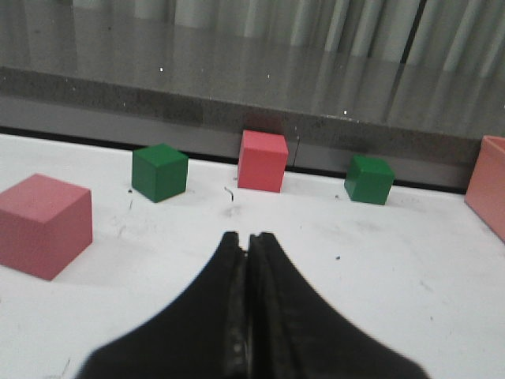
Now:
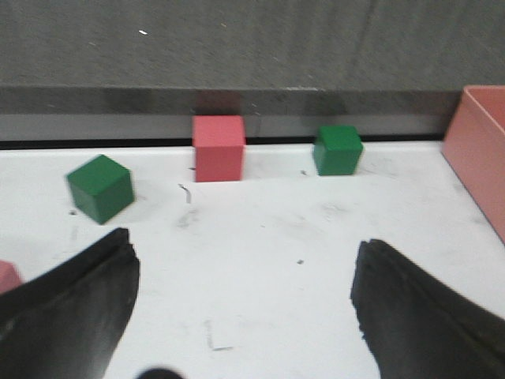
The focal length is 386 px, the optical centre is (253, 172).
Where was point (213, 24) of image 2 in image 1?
[262, 76]
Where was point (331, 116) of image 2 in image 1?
[364, 152]
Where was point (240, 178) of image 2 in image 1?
[279, 191]
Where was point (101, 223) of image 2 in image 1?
[154, 201]
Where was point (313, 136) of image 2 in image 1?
[344, 172]
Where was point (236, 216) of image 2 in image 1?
[275, 216]
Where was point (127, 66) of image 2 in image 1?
[192, 86]
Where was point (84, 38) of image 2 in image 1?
[156, 67]
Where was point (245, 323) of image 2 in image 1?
hidden
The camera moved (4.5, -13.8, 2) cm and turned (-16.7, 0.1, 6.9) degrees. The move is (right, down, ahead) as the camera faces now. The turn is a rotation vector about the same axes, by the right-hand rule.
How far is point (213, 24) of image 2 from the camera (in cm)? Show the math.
Same point in image 1: (262, 76)
Lens distortion: small
Without the rotation = (262, 76) rotated by (16.7, -0.1, -6.9) degrees = (242, -57)
Shift in y = -57 - 24 = -81 px
Pixels from centre = -57 - 172 = -229 px
Depth = (focal length * move down - pixels from centre * move ahead) / shift = (386 * (-13.8) - (-229) * 2) / (-81) = (-5326.8 - (-458)) / (-81) = -4868.8 / (-81) = 60.1 cm
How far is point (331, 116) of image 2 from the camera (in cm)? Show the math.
Same point in image 1: (364, 152)
Lens distortion: small
Without the rotation = (364, 152) rotated by (16.7, -0.1, -6.9) degrees = (360, 20)
Shift in y = 20 - 116 = -96 px
Pixels from centre = 20 - 172 = -152 px
Depth = (focal length * move down - pixels from centre * move ahead) / shift = (386 * (-13.8) - (-152) * 2) / (-96) = (-5326.8 - (-304)) / (-96) = -5022.8 / (-96) = 52.3 cm
